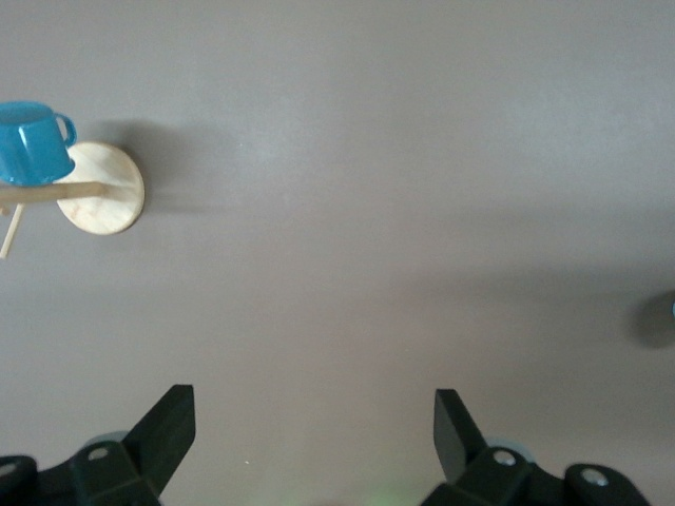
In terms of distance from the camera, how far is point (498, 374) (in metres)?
0.60

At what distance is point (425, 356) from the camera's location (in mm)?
605

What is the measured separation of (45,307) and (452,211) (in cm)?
63.4

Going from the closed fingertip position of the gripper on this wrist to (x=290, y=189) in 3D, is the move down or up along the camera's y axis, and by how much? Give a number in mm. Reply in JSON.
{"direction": "up", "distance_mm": 157}

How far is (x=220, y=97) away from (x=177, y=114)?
65 millimetres

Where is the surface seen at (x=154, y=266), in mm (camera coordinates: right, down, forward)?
(-277, 13, 605)

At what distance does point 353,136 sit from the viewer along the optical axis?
54.6 cm

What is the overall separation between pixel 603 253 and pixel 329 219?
0.38 meters

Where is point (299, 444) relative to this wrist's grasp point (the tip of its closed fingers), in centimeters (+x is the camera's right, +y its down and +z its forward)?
(-5.7, 23.7, 48.7)

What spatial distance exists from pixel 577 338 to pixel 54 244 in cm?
78.4

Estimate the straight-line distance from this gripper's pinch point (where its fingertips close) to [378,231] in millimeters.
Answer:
423

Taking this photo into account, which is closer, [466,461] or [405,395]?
[466,461]

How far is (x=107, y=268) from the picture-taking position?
0.61 m

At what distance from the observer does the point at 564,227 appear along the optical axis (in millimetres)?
552

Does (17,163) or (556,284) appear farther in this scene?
(556,284)

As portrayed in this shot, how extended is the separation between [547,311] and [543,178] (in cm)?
18.7

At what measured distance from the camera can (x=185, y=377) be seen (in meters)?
0.64

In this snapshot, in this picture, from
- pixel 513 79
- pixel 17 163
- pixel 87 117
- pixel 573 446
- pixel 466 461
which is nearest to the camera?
pixel 466 461

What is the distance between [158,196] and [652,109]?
0.67 meters

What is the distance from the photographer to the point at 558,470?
62.8cm

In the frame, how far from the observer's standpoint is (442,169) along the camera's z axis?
1.795 ft

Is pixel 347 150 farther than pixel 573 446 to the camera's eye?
No

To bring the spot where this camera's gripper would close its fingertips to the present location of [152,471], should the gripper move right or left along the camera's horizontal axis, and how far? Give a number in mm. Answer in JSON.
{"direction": "left", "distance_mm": 45}

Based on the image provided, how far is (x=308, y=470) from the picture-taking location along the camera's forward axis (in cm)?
66.0

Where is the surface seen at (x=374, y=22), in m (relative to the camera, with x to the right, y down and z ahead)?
(0.043, -0.298, 0.515)

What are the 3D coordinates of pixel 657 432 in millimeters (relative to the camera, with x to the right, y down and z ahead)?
(472, 261, 605)

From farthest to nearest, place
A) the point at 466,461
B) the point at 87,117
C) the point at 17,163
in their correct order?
the point at 87,117
the point at 17,163
the point at 466,461
